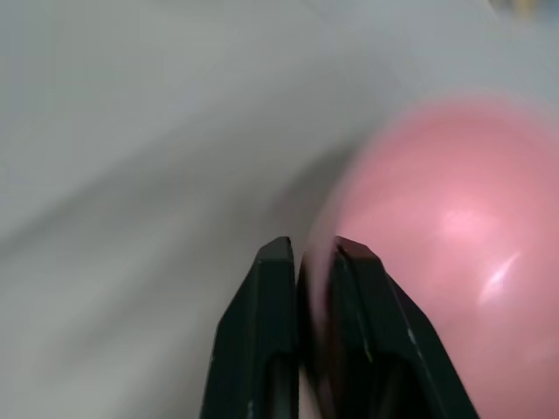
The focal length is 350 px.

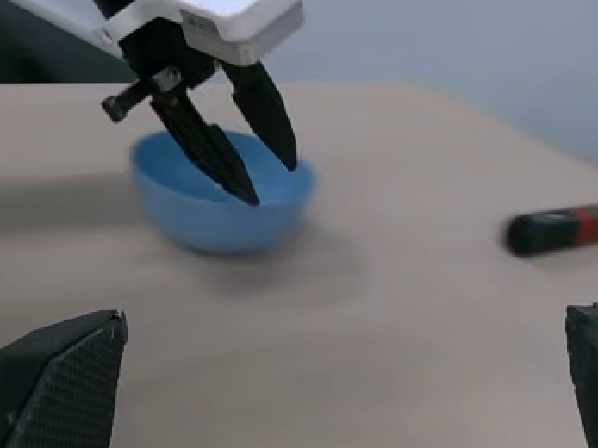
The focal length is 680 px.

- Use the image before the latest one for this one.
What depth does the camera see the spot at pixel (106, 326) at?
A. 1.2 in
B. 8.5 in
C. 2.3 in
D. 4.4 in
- D.
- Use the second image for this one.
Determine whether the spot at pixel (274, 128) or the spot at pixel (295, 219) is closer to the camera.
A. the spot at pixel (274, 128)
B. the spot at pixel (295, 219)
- A.
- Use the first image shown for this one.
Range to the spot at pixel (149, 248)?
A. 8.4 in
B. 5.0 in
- B.
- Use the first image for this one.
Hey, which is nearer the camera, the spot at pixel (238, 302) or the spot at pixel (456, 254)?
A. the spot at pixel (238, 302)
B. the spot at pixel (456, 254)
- A.
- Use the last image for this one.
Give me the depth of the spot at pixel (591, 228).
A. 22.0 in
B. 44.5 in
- A.
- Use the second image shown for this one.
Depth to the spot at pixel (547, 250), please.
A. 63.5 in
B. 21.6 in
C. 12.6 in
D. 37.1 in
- B.
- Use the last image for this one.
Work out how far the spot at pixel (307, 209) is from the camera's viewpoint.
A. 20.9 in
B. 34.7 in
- A.
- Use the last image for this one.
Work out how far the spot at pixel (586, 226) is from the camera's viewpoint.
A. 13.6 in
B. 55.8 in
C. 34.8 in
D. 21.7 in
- D.
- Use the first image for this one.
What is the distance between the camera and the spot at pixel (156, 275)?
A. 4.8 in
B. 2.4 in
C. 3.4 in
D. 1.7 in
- A.
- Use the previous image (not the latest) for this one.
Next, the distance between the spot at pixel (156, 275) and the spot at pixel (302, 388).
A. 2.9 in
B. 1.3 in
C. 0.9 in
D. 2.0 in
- A.
